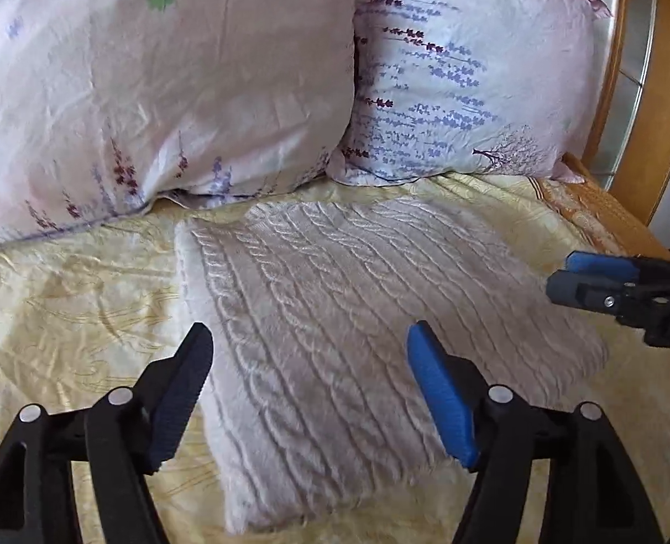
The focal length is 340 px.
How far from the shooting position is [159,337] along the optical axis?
203 mm

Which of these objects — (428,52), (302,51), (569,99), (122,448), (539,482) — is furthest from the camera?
(569,99)

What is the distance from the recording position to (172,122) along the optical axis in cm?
23.2

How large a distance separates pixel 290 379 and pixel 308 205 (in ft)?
0.59

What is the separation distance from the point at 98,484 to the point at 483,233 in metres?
0.27

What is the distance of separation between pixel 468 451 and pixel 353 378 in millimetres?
77

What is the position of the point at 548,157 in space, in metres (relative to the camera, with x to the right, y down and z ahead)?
(0.321, -0.160, 0.411)

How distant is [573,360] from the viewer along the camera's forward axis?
169 millimetres

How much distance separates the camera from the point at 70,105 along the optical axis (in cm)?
17.7

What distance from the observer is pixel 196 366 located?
0.316ft

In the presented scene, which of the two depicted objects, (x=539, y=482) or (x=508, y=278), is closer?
(x=539, y=482)

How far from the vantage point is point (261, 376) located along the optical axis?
0.446 feet

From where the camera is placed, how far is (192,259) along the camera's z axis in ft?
0.68

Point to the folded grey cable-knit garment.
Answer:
(357,347)

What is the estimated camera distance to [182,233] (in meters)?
0.24

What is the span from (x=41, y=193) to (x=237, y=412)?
0.26 metres

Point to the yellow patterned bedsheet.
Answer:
(15, 325)

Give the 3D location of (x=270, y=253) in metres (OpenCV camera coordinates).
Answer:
(-0.040, -0.011, 0.209)

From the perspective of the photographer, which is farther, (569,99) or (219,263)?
(569,99)
